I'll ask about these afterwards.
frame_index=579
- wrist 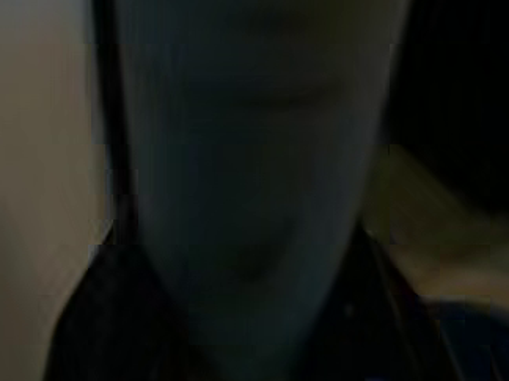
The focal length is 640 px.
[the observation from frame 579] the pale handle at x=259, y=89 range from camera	0.056 m.
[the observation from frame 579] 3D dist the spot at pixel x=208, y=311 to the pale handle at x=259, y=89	0.028 m.
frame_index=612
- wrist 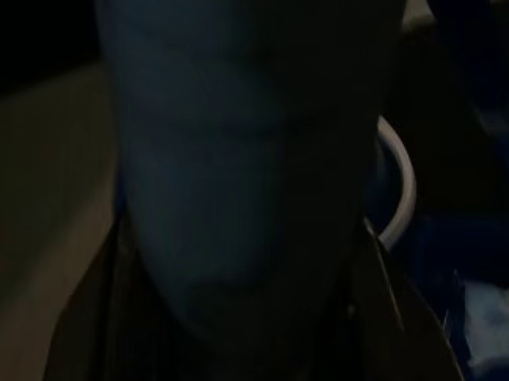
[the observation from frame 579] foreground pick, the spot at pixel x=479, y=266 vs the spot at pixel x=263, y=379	The spot at pixel x=263, y=379.
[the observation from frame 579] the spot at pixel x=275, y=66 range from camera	0.055 m.
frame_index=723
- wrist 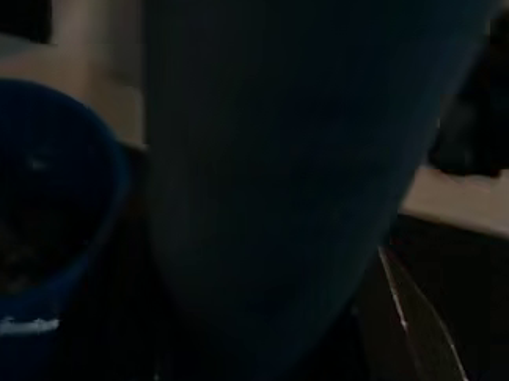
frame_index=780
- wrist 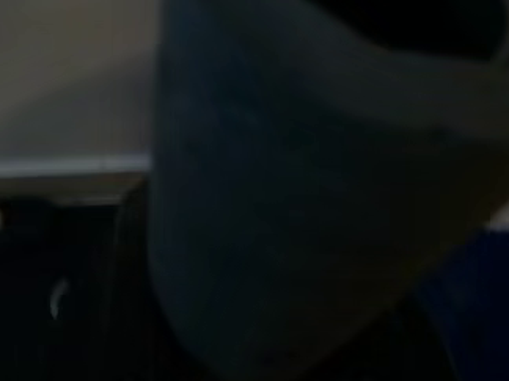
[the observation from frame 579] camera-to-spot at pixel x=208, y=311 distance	0.071 m.
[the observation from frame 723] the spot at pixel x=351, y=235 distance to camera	0.061 m.
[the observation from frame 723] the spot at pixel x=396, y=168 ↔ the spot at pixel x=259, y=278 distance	0.016 m.
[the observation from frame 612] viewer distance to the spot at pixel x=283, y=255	0.065 m.
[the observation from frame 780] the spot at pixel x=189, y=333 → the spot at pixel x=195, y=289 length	0.008 m.
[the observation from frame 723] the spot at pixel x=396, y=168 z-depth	0.058 m.
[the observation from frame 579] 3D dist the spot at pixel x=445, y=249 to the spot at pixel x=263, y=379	0.798 m.
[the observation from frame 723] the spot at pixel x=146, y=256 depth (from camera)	0.073 m.
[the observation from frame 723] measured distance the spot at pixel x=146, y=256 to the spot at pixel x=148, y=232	0.003 m.
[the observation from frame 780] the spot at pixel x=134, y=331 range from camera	0.065 m.
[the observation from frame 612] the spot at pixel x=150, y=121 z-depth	0.058 m.
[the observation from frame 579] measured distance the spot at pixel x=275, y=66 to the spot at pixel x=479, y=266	0.850 m.
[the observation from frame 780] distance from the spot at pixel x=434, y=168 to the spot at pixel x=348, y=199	0.007 m.
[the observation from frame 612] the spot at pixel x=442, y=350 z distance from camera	0.071 m.
